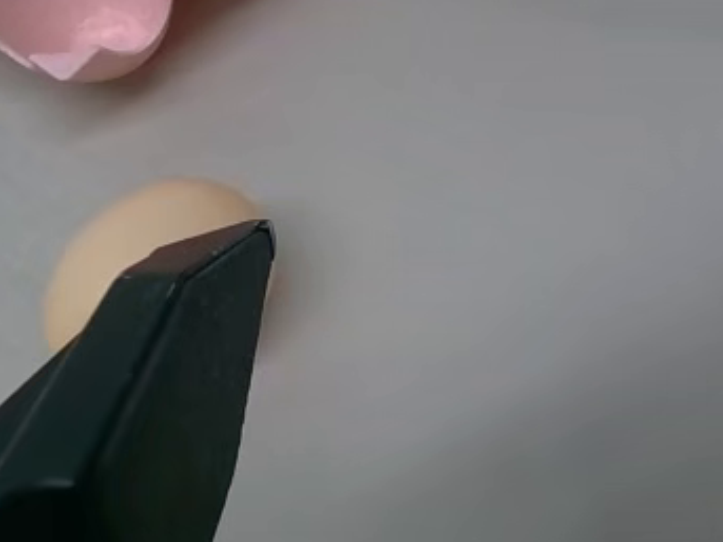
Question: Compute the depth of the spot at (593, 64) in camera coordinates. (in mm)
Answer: It's roughly 223 mm from the lens.

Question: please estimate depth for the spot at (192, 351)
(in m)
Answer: 0.078 m.

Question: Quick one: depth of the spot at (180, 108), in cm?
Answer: I'd estimate 22.2 cm.

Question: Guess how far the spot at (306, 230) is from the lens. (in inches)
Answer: The depth is 8.0 in.

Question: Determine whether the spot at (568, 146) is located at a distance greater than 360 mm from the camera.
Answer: no

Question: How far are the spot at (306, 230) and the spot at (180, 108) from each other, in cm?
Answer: Roughly 5.2 cm in a straight line.

